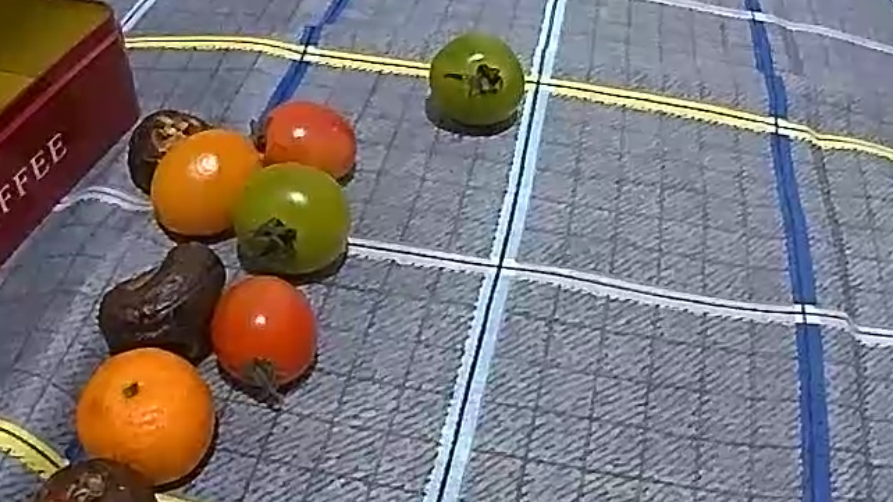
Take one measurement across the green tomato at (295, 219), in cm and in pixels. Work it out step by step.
Actual size ≈ 3.6 cm
Endpoints: (234, 219), (348, 219)
Size in pixels = 348 − 234 = 114 px
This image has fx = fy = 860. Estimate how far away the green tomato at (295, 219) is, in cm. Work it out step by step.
Depth = focal length × actual size / size in pixels = 860 × 3.6 / 114 = 27.2 cm
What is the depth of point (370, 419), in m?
0.244
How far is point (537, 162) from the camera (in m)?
0.319
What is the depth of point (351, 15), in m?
0.393
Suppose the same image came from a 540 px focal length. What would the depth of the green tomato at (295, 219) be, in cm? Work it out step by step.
Depth = focal length × actual size / size in pixels = 540 × 3.6 / 114 = 17.1 cm
